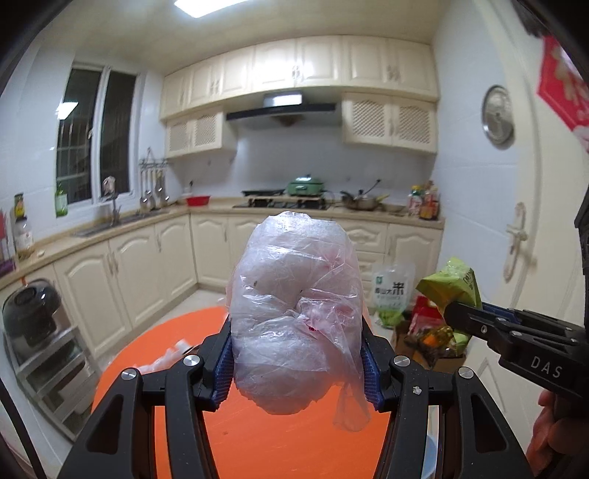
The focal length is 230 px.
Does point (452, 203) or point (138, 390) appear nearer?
point (138, 390)

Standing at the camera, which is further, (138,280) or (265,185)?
(265,185)

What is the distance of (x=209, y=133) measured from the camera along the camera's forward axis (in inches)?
79.59

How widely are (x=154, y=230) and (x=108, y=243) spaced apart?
44.6cm

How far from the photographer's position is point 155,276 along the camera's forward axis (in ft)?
5.207

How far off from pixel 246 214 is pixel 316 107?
1.048 m

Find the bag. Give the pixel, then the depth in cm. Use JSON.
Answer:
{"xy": [294, 309], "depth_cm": 10.1}

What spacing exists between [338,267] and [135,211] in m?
2.395

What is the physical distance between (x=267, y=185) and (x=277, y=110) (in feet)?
2.618

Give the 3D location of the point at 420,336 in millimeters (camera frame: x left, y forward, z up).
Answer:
(-679, 1080, -455)

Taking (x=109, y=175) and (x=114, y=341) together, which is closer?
(x=114, y=341)

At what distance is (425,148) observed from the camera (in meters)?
1.533

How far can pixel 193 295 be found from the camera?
2067mm

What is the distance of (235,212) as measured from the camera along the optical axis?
1.882 m

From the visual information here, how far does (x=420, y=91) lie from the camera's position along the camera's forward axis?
1.329 metres

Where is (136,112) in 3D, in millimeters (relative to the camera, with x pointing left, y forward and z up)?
(1633, 1662, 1431)

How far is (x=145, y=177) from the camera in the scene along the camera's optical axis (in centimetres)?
196.1

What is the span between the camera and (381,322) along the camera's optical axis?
1.658 meters
